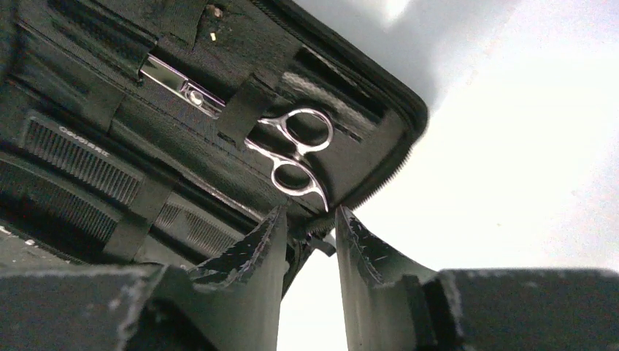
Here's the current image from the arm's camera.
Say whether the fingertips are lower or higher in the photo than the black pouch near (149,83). In the photo, the fingertips appear lower than the black pouch near (149,83).
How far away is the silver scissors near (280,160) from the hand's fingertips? roughly 1.9 inches
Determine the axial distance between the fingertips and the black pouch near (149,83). 2.7 inches ahead.
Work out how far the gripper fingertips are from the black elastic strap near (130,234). Something like 6.4 inches.
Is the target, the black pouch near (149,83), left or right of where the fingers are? I'm going with left.
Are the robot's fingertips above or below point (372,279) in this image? In the image, the robot's fingertips are above point (372,279).
